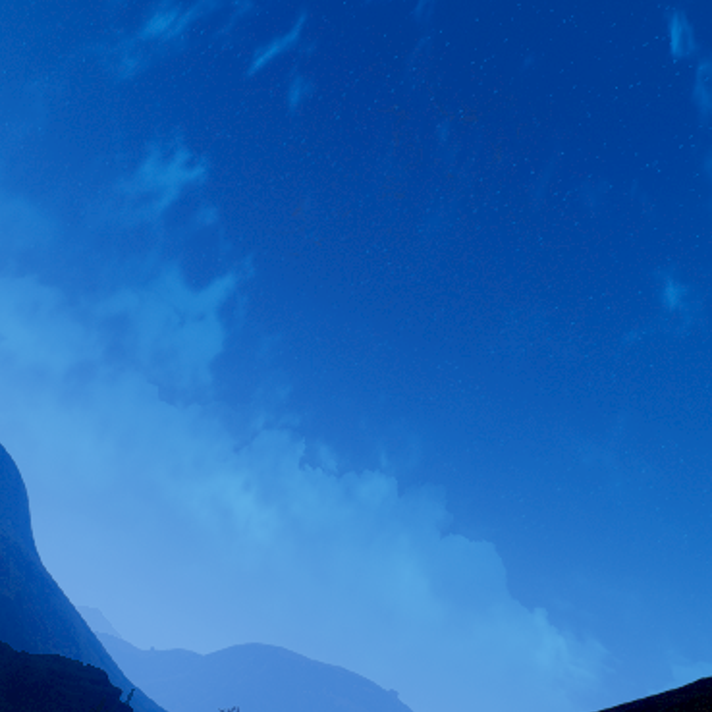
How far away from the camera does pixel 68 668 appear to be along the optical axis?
46547 mm

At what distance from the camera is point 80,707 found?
141ft

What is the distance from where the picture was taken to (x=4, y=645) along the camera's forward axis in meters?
47.1

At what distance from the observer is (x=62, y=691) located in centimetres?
4242

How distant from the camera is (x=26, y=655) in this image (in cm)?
4679
